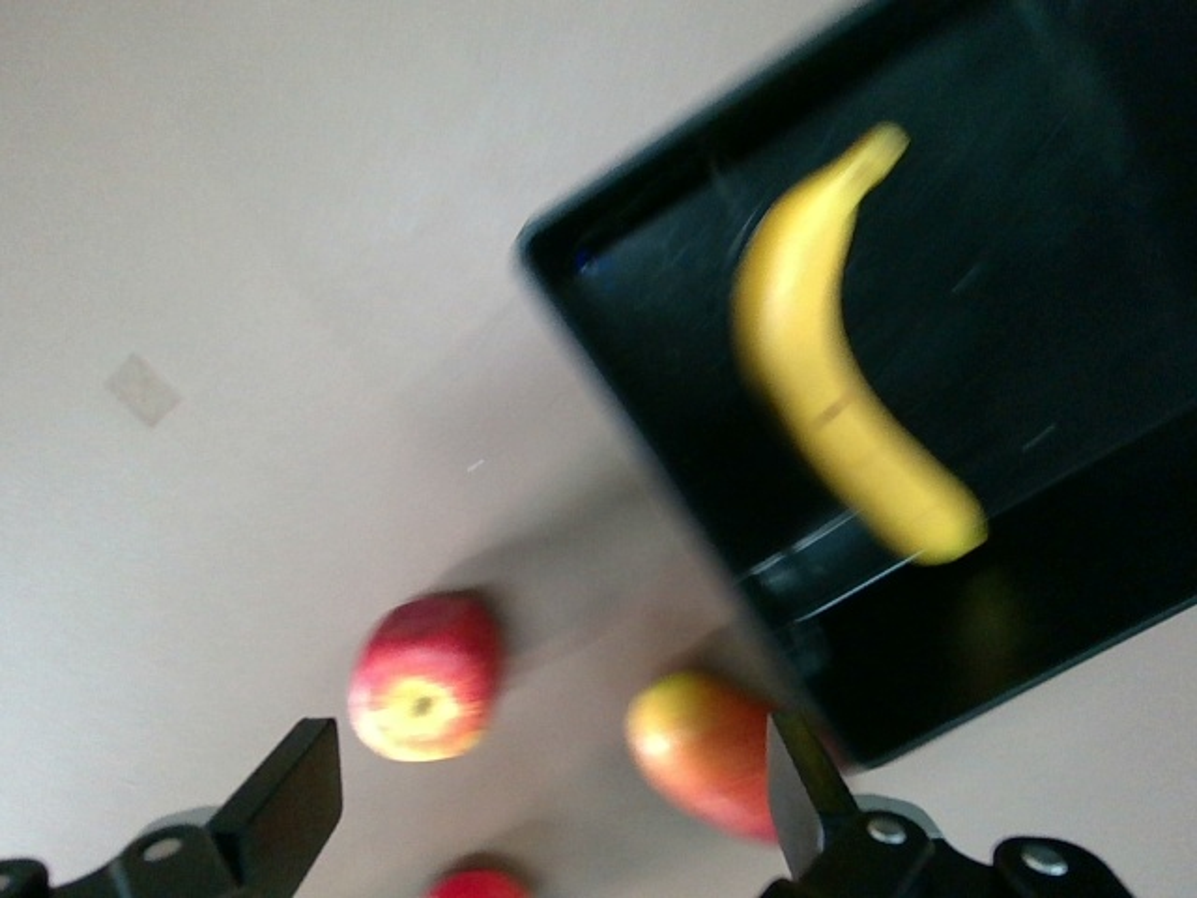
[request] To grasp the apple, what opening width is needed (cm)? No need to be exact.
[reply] About 7 centimetres
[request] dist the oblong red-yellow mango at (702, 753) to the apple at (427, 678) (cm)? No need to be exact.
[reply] About 13 centimetres
